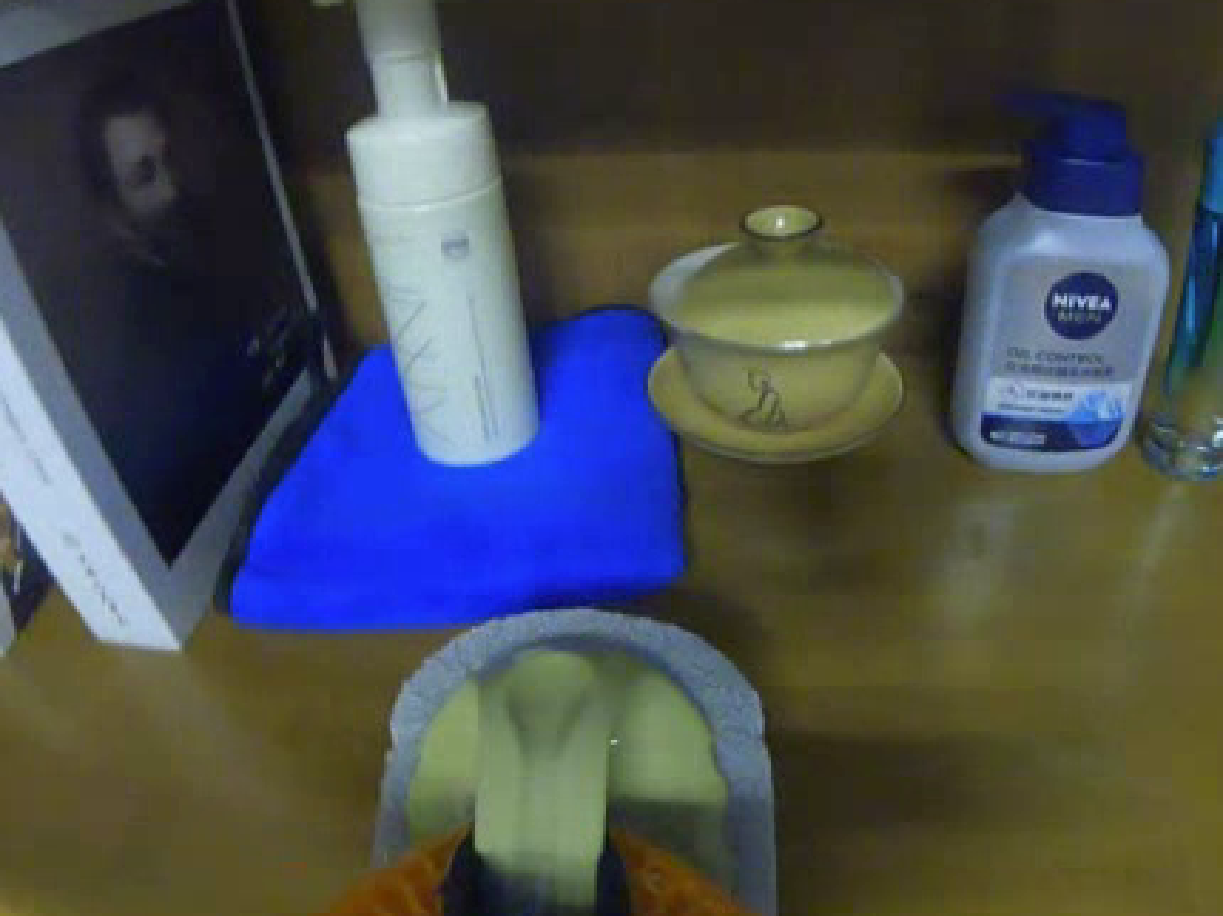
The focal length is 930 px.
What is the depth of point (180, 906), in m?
0.197
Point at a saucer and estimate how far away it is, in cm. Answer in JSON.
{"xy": [780, 448], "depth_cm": 29.2}
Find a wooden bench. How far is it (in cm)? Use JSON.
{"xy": [1076, 749], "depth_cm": 20.5}
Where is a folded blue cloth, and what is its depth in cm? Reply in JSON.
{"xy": [536, 527], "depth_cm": 27.0}
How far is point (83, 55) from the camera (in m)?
0.207
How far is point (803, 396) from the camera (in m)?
0.284
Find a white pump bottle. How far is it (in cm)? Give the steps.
Location: (445, 251)
Edges: (359, 229), (504, 199)
Size in pixels = √((504 - 359)² + (229 - 199)²) = 148 px
Actual size ≈ 4.4 cm
Depth = focal length × actual size / size in pixels = 930 × 4.4 / 148 = 27.6 cm
